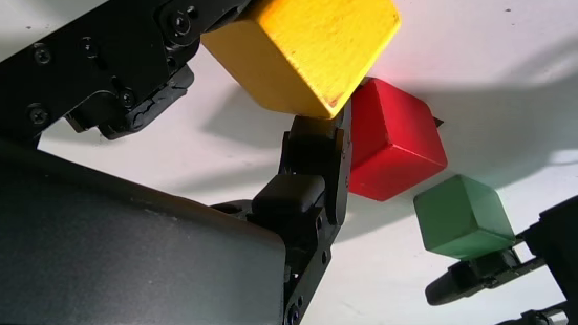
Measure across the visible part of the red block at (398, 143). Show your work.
Real size ~ 5.9 cm
Endpoints: (398, 193), (399, 89)
Size in pixels = sqrt((399 - 398)**2 + (193 - 89)**2) = 104 px
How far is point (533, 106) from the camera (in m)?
0.251
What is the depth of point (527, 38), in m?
0.209
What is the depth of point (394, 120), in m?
0.213
